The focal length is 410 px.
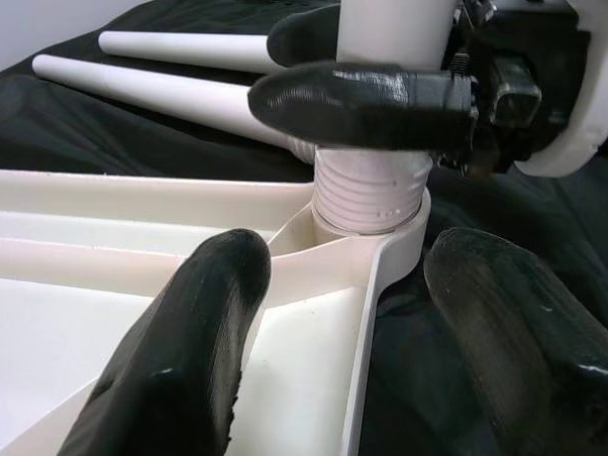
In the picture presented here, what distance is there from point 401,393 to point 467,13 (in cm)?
14.6

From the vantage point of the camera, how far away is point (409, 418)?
0.160 m

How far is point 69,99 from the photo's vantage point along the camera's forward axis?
0.387 meters

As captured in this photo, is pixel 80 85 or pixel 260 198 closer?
pixel 260 198

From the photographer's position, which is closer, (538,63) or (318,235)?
(538,63)

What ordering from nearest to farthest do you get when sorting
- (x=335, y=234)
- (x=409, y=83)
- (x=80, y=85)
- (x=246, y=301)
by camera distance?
1. (x=246, y=301)
2. (x=409, y=83)
3. (x=335, y=234)
4. (x=80, y=85)

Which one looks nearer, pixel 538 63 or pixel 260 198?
pixel 538 63

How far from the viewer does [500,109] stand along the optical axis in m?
0.119

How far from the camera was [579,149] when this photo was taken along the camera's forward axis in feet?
0.424

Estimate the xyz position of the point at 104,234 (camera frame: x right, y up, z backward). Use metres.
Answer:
(-0.117, -0.004, -0.242)

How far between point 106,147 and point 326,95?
0.922 ft

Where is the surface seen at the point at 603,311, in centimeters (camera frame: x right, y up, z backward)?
(14.3, -4.0, -18.9)

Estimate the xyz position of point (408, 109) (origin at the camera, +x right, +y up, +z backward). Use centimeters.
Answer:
(3.0, 3.4, -11.4)

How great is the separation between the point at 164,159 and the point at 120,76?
4.25 inches

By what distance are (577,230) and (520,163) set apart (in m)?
0.100

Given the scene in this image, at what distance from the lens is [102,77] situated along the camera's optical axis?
0.372 meters

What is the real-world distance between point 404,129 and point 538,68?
0.151 feet

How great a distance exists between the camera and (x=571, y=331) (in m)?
0.059

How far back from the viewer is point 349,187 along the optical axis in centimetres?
17.1

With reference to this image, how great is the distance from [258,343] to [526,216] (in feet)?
0.569

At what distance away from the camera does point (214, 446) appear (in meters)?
0.064

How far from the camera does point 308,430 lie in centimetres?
14.8

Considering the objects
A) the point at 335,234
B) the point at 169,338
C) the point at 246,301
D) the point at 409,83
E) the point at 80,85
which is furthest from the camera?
the point at 80,85
